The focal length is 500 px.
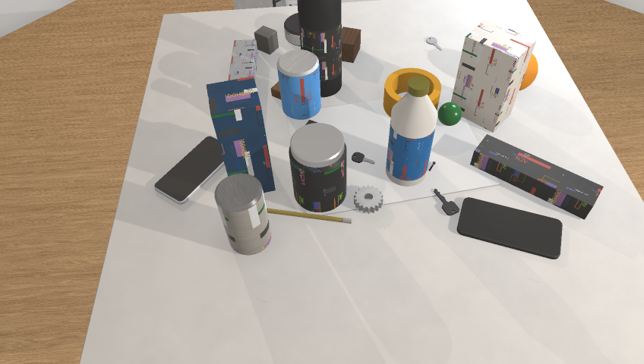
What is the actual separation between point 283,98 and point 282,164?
0.129 metres

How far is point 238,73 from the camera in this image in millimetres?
983

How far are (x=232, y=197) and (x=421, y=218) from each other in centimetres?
30.4

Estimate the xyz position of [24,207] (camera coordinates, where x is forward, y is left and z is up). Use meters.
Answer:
(2.011, 1.188, -0.102)

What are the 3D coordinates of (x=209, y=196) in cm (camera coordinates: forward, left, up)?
(83.9, 18.7, -2.5)

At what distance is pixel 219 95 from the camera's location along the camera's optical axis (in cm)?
71.0

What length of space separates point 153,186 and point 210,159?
0.106 m

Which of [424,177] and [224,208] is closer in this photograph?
[224,208]

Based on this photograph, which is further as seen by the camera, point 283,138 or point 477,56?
point 283,138

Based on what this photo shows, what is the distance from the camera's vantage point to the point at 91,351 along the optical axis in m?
0.679

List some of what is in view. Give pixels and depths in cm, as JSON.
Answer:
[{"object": "ball", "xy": [449, 114], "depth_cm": 88.8}, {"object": "key", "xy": [361, 158], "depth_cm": 87.3}, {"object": "box", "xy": [241, 129], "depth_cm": 71.8}, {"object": "block", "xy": [266, 39], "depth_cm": 104.5}]

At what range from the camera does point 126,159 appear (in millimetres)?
2156

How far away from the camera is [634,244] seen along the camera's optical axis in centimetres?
75.4

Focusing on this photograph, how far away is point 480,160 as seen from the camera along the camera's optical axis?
2.747 ft

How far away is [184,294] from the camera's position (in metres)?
0.727

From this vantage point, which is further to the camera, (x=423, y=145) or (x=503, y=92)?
(x=503, y=92)

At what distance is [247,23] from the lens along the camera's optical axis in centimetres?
115.2

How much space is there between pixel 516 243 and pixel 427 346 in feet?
0.704
